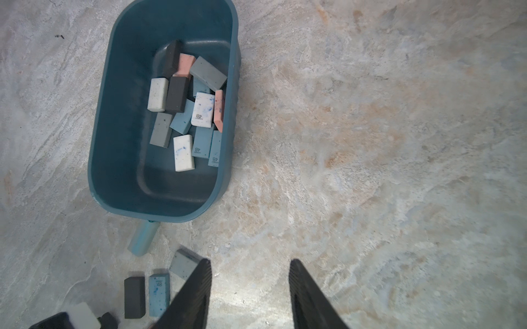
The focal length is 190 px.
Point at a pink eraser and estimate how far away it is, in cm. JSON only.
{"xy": [218, 97], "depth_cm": 22.9}
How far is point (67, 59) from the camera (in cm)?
33.0
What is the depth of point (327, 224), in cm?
21.6
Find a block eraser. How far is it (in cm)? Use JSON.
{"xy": [204, 104], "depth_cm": 24.1}
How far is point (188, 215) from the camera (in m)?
0.180
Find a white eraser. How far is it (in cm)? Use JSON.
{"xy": [184, 160], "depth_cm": 24.5}
